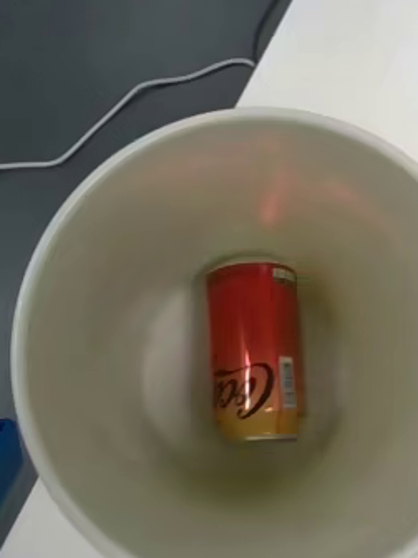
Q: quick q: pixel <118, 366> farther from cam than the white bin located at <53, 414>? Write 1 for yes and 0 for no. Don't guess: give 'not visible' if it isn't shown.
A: 1
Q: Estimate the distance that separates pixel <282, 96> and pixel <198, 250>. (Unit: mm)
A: about 200 mm
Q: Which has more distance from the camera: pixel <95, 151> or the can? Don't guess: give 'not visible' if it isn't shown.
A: pixel <95, 151>
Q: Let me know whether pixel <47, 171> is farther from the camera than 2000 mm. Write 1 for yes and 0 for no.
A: 0
